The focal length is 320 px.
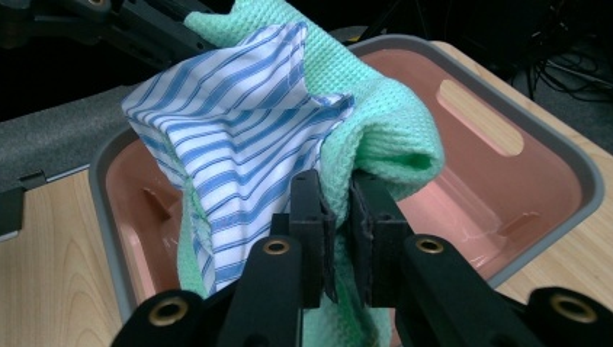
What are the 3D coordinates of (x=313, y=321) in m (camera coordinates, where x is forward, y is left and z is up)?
(0.088, -0.002, -0.041)

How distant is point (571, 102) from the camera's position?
1.368m

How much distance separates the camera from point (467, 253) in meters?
0.244

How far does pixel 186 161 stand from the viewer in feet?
0.338

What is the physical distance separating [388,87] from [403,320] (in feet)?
0.228

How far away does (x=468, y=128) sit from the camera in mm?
257

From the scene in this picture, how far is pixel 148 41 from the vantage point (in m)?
0.121

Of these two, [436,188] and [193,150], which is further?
[436,188]

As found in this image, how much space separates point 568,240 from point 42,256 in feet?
1.395

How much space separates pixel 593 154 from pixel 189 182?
15.12 inches

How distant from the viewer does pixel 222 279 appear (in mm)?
94

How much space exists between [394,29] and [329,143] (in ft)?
4.744

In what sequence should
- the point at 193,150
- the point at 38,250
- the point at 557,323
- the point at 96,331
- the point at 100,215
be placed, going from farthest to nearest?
1. the point at 38,250
2. the point at 96,331
3. the point at 100,215
4. the point at 193,150
5. the point at 557,323

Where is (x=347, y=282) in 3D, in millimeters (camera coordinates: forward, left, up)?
(88, -12, -30)

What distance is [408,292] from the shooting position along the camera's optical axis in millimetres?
70

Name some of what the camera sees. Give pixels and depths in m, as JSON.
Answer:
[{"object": "green cloth", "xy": [384, 131], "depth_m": 0.091}, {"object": "bin", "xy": [522, 182], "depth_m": 0.231}, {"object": "striped cloth", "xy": [231, 131], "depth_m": 0.126}]

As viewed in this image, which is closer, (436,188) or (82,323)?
(82,323)

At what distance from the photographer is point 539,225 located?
21.0 cm
